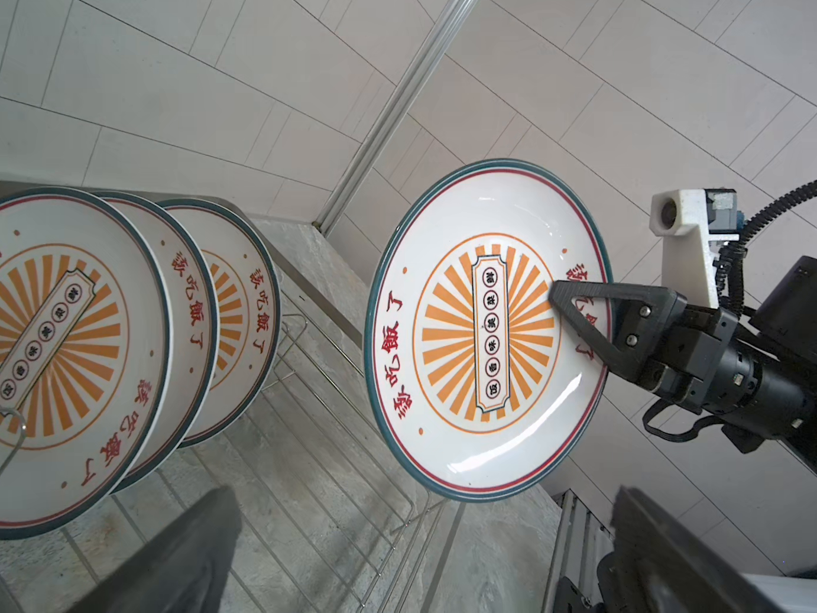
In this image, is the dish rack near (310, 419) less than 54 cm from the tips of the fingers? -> Yep.
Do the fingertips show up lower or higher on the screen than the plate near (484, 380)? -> Lower.
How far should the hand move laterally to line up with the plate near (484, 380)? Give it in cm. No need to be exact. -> 4 cm right.
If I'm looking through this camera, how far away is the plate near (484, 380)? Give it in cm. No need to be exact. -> 26 cm.
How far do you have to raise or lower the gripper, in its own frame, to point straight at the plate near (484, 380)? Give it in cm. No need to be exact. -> 8 cm down.
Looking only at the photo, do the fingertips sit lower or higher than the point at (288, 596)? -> Higher.
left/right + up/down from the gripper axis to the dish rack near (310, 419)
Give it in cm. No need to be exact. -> 12 cm left / 25 cm down.
